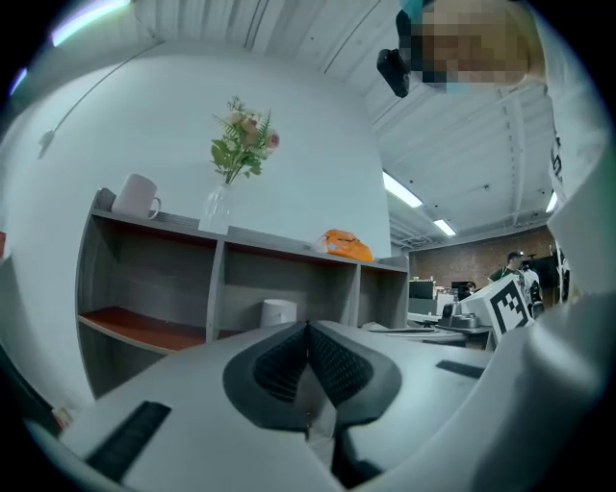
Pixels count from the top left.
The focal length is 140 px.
Q: Depth to the cup at [280, 312], please.
A: 11.5 inches.
Q: Does pixel [352, 154] lie farther from the camera than pixel [225, 140]? Reply YES or NO.
A: YES.
Q: Estimate how far from the lens pixel [208, 366] is.
A: 1.6 inches.
Q: From where this photo was taken, how far away is pixel [211, 321]?
A: 7.8 inches.
Q: Give the depth of pixel [196, 299] relative to the camera.
A: 11.2 inches.
